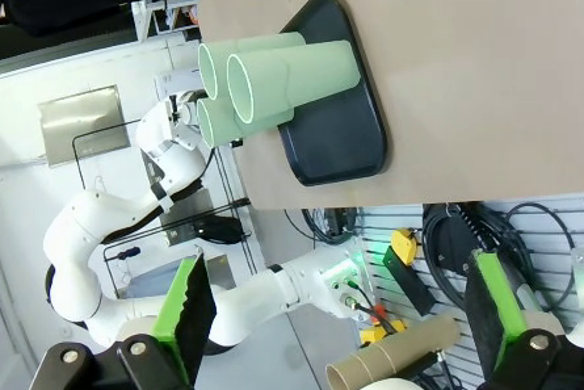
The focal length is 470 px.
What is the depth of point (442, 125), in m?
0.506
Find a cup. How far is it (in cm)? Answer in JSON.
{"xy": [269, 82], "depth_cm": 54.6}
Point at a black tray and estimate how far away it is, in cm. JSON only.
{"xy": [333, 138], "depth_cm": 73.3}
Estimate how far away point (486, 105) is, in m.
0.443
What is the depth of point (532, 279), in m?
0.620
